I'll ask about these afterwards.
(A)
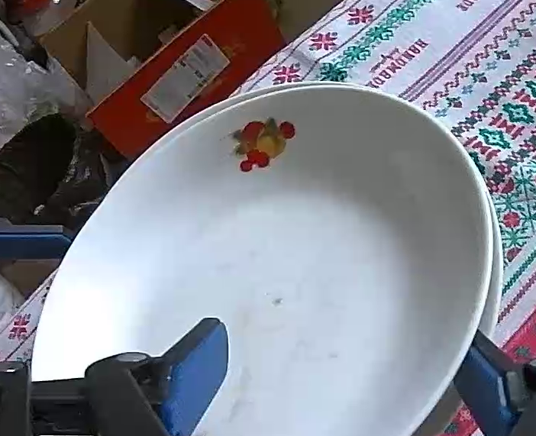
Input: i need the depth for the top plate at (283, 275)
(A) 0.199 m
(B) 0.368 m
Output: (A) 0.199 m
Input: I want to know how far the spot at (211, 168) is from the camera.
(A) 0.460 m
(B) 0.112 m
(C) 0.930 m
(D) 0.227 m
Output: (D) 0.227 m
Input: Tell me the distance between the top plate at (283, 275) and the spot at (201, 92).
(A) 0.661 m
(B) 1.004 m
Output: (A) 0.661 m
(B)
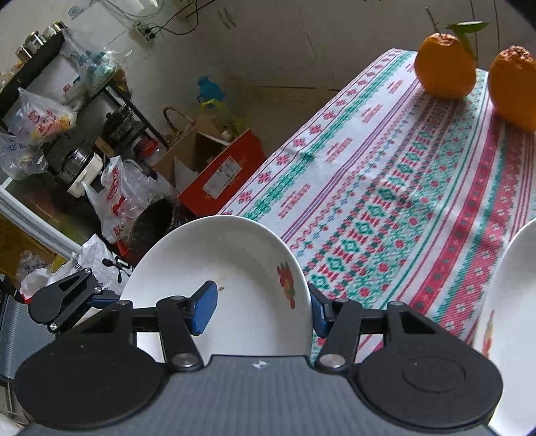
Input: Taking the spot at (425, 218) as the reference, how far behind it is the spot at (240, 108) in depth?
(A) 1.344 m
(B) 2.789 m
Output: (A) 1.344 m
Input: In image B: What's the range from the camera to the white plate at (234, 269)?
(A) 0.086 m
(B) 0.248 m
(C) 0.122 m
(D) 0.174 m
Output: (D) 0.174 m
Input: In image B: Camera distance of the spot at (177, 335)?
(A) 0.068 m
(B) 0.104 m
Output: (A) 0.068 m
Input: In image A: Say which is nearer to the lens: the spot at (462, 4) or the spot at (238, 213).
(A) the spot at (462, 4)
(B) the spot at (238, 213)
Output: (B) the spot at (238, 213)
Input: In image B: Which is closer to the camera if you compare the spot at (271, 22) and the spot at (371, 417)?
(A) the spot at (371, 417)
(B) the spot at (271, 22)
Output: (A) the spot at (371, 417)
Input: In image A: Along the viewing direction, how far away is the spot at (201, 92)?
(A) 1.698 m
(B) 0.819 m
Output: (B) 0.819 m
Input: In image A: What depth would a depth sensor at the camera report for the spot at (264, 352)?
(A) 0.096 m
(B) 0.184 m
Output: (B) 0.184 m
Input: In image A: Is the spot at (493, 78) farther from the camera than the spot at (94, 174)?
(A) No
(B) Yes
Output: (A) No
